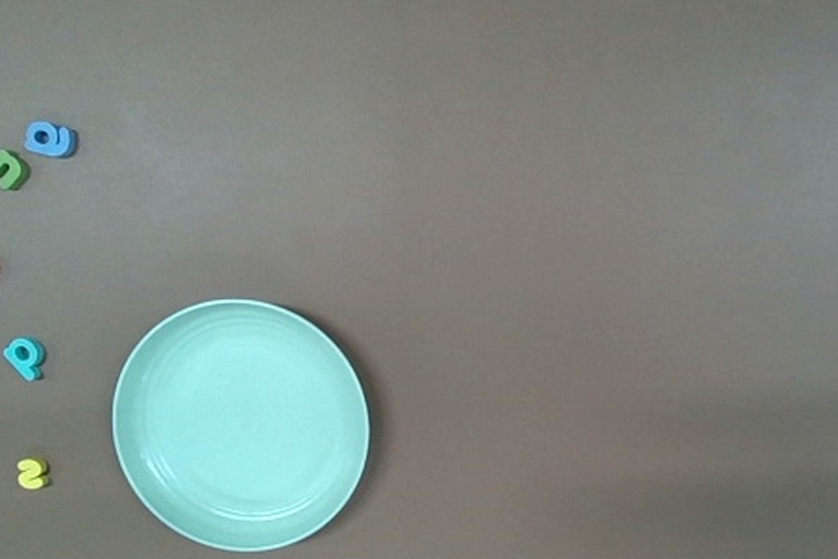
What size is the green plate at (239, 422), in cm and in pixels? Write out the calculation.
Real size ≈ 19.7 cm
Opposite edges: (113, 425), (369, 425)
Size in pixels = 369 - 113 = 256 px
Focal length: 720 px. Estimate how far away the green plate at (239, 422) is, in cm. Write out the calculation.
Depth = focal length · real size / size in pixels = 720 · 19.7 / 256 = 55.4 cm
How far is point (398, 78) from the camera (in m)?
0.536
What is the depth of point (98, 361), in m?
0.569
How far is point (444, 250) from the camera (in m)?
0.552
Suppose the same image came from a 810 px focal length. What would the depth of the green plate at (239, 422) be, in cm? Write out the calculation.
Depth = focal length · real size / size in pixels = 810 · 19.7 / 256 = 62.3 cm
